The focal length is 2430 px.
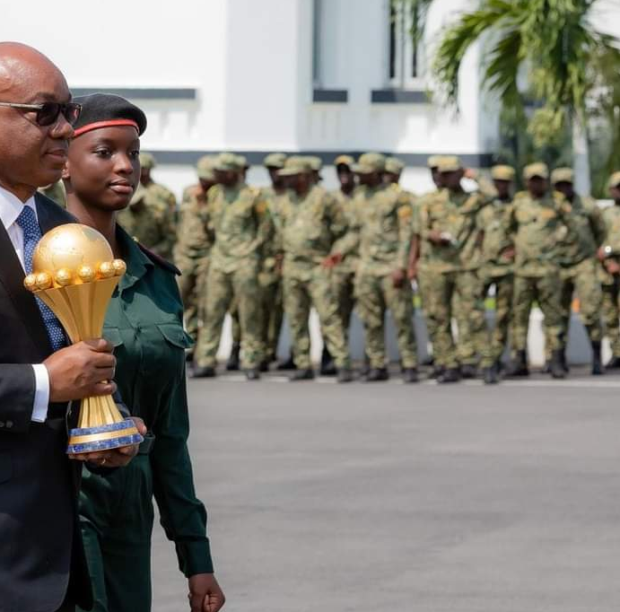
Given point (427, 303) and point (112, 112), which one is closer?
point (112, 112)

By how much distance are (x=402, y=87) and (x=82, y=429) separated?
1140 inches

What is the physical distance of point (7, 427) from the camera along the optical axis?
487 centimetres

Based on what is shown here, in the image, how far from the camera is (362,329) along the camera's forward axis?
23773mm

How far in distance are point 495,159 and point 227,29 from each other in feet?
13.0

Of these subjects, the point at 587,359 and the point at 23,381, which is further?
the point at 587,359

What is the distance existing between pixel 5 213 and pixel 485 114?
2787 cm

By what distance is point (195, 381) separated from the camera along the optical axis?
70.3 feet

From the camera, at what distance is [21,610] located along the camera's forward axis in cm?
493

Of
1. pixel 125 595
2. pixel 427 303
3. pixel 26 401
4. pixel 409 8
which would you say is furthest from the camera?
pixel 409 8

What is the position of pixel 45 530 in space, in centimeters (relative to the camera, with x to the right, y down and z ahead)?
(-54, 46, 498)

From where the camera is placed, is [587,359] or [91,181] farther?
[587,359]

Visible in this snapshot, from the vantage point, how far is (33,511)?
4.96m

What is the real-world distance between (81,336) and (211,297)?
17163 millimetres

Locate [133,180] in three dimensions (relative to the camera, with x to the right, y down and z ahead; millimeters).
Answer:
(-421, -298, 5801)

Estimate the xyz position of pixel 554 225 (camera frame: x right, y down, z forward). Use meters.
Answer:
(2.16, -0.71, 21.53)

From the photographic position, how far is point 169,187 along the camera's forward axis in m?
32.4

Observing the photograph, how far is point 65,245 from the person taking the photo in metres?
4.86

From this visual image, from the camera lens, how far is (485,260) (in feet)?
70.7

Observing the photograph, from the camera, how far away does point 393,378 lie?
22.1 meters

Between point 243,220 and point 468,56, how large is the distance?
1109 centimetres

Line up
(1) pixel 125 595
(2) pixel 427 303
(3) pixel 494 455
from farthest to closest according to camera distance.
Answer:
1. (2) pixel 427 303
2. (3) pixel 494 455
3. (1) pixel 125 595

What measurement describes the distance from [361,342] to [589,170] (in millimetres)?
5094
